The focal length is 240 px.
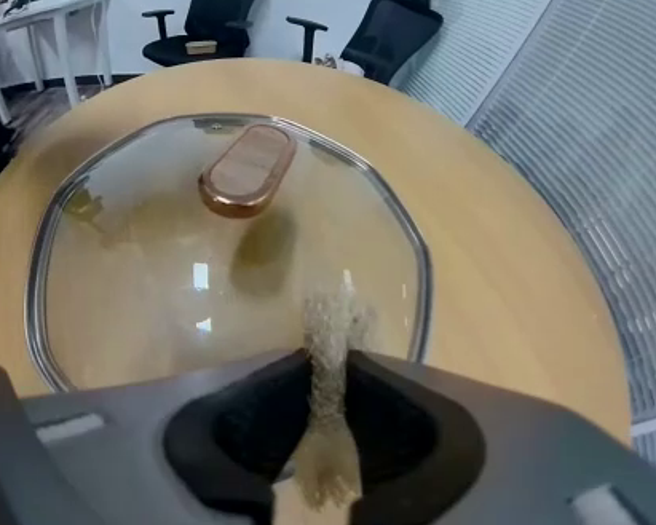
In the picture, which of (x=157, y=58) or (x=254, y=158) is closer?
(x=254, y=158)

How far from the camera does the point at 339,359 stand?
0.107 meters

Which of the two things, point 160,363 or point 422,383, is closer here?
point 422,383

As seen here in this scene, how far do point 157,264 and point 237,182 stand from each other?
0.090 metres

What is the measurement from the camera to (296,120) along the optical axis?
281 mm

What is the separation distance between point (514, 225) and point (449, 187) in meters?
0.147

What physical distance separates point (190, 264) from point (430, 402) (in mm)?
155

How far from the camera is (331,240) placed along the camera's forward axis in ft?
0.652

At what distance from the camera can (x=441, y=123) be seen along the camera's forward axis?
491 mm

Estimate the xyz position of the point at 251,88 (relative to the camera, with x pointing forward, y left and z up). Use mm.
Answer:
(294, 116, 254)

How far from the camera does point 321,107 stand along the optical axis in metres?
0.324

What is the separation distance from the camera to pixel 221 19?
3.322 feet

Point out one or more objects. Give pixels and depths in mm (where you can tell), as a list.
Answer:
- round table (505,256): 281 mm
- glass pot lid (138,280)

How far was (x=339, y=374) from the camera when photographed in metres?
0.106

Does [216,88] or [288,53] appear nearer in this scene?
[216,88]

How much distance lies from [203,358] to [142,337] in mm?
38

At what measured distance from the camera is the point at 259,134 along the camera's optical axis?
127 millimetres

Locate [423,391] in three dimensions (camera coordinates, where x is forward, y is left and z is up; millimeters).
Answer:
(72, -31, -43)
